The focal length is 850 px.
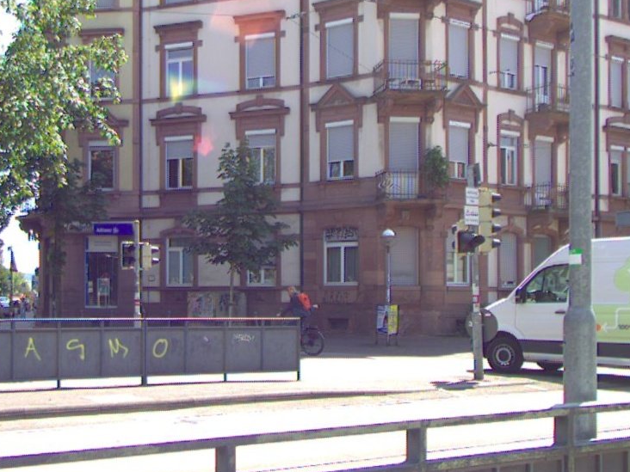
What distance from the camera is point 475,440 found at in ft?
29.0

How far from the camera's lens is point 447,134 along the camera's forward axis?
3267 cm

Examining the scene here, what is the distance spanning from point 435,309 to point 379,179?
16.5ft

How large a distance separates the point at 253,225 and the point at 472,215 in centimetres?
1326

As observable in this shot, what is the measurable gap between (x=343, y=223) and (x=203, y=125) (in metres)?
6.76

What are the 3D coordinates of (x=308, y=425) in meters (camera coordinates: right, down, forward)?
(-0.09, 2.02, 9.48)

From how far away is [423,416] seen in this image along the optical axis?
34.7 feet

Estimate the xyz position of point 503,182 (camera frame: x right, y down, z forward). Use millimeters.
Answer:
(7033, -1918, 34511)

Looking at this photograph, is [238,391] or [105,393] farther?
[238,391]

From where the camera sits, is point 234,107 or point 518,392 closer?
point 518,392

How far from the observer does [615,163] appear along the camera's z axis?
3913 cm

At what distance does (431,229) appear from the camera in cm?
3165

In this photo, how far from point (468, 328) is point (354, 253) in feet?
50.3

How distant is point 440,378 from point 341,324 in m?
17.0

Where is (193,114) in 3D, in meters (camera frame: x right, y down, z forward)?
(-4.81, -4.59, 33.38)

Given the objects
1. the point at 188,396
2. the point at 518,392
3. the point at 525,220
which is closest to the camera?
the point at 188,396

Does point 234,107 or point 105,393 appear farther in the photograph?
point 234,107

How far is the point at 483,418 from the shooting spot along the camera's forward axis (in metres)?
10.5

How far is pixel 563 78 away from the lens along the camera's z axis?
340cm

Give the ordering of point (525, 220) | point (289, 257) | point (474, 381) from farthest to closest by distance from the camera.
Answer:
point (525, 220) > point (289, 257) > point (474, 381)

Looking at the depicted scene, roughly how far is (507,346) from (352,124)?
15.4 metres

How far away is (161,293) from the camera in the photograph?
33384 millimetres

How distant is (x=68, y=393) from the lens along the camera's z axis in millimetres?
10456
